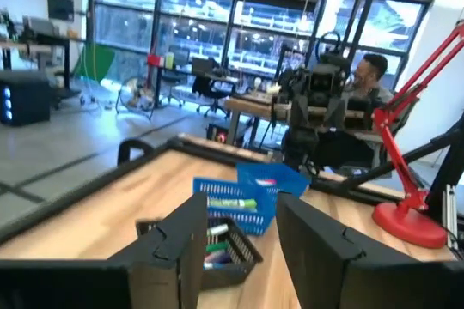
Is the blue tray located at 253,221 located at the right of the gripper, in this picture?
Yes.
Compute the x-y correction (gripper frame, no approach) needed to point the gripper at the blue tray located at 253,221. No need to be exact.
Right by 5 cm and down by 22 cm.
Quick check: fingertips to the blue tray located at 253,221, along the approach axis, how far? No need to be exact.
Roughly 33 cm.
